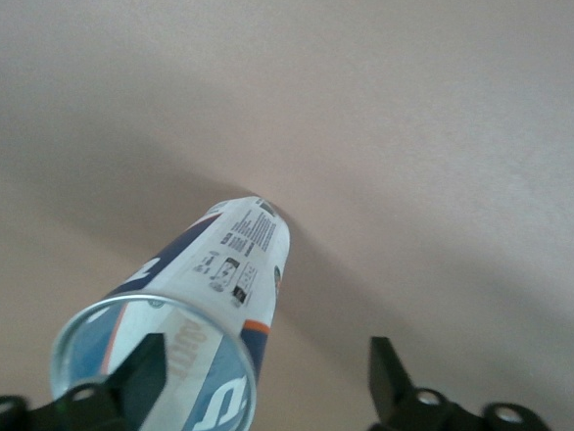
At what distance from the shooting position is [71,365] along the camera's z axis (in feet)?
0.464

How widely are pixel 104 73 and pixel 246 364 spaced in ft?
0.917

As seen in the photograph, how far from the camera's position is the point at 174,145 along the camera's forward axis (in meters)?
0.322

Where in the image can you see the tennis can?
(196, 321)

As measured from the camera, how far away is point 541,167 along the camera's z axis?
1.001 ft

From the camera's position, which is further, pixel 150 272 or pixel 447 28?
pixel 447 28

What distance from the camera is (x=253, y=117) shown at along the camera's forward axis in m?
0.313

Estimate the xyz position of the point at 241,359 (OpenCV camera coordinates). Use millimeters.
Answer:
(-17, 53, 139)

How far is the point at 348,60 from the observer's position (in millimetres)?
298

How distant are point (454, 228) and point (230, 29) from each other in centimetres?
24.6

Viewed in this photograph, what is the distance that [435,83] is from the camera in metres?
0.297

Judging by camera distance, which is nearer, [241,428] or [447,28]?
[241,428]

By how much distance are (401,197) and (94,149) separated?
0.872ft

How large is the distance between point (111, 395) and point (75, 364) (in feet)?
0.127

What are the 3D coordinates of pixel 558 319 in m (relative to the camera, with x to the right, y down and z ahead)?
(0.243, 0.094, 0.333)

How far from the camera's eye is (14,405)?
4.07 inches

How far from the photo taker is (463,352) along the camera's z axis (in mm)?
347

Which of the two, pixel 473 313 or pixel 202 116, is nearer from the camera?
pixel 202 116

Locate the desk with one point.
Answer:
(446, 125)
